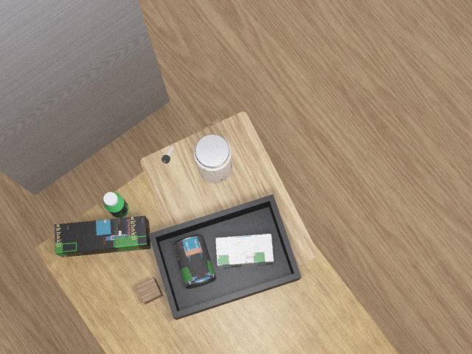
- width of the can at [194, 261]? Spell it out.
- Seven centimetres.
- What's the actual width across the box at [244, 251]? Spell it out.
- Seven centimetres.
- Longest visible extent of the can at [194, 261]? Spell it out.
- Eleven centimetres.
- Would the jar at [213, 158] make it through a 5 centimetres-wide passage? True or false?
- False.
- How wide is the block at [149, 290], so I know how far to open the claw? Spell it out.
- Five centimetres.
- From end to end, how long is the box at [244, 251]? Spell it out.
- Twelve centimetres.
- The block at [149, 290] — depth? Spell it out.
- One hundred sixty-five centimetres.
